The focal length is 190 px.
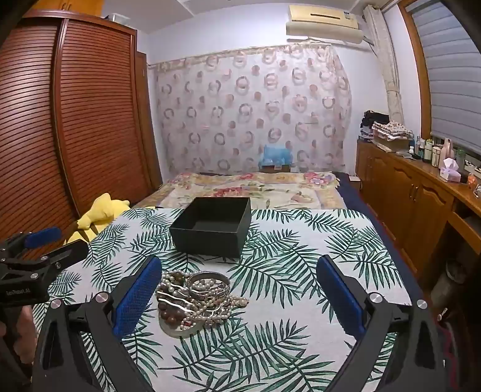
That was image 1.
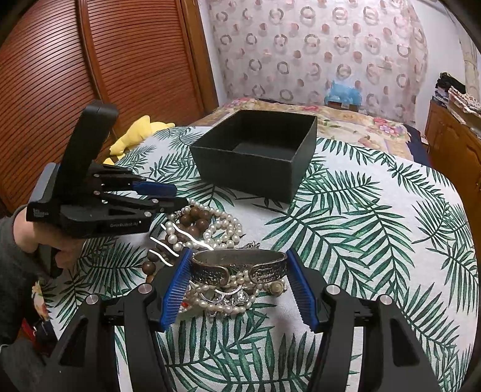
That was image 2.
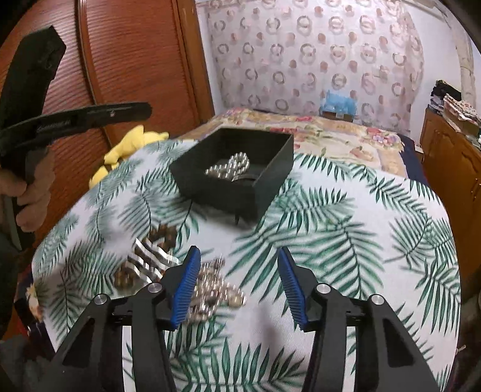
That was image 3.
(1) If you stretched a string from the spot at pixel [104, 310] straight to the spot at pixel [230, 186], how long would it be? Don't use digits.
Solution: sixteen centimetres
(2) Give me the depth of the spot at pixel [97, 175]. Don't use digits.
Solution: fifty-seven centimetres
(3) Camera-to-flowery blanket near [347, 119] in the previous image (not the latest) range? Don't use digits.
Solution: one hundred two centimetres
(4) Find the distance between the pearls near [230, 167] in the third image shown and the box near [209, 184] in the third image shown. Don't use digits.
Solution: eight centimetres
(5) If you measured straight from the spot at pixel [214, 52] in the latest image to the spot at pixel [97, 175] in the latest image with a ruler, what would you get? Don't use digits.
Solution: two hundred five centimetres
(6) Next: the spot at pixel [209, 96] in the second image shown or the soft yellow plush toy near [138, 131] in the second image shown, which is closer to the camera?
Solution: the soft yellow plush toy near [138, 131] in the second image shown
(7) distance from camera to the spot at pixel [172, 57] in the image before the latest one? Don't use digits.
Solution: ninety-three centimetres
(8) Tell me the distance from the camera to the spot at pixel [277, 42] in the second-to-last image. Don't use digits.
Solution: one hundred forty-six centimetres
